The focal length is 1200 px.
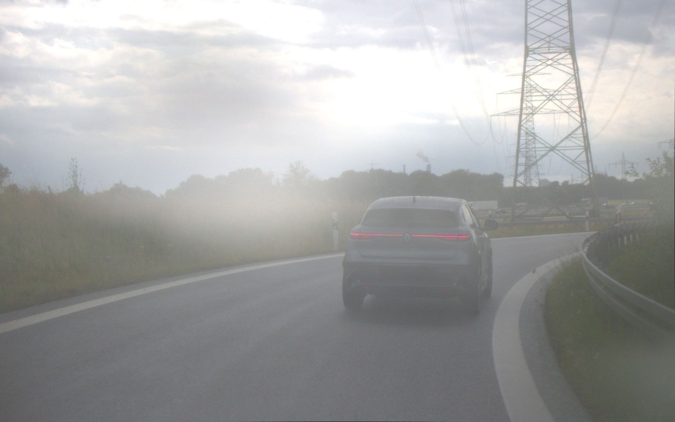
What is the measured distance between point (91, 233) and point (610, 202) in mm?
12966

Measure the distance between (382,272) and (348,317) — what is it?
0.68 m

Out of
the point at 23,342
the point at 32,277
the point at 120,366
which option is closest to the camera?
the point at 120,366

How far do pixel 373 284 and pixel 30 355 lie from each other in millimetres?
4817

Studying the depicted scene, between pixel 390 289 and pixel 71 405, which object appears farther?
pixel 390 289

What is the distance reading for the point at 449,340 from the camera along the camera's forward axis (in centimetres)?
1417

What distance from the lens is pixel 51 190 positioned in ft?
108

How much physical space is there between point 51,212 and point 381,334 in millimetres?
16712

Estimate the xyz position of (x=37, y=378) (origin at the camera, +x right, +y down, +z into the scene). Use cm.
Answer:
(-238, 136, 964)

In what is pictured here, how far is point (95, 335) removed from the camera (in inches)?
487

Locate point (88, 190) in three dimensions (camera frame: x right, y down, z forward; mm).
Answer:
(-7062, -467, 34527)

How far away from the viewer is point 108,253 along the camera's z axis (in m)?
28.4

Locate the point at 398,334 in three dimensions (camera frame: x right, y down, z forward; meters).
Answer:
(0.75, 1.52, 14.38)

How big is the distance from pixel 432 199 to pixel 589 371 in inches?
185

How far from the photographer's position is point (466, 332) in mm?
14233

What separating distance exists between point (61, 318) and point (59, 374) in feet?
12.5

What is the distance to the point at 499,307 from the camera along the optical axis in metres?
14.2

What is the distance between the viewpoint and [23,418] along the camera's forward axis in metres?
8.06

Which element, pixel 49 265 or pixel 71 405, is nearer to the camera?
pixel 71 405

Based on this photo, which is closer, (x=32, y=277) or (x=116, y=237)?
(x=32, y=277)

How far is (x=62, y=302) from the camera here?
53.8 feet

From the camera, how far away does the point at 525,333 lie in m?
13.7

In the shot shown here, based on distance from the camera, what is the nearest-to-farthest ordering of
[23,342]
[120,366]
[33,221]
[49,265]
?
[120,366], [23,342], [49,265], [33,221]
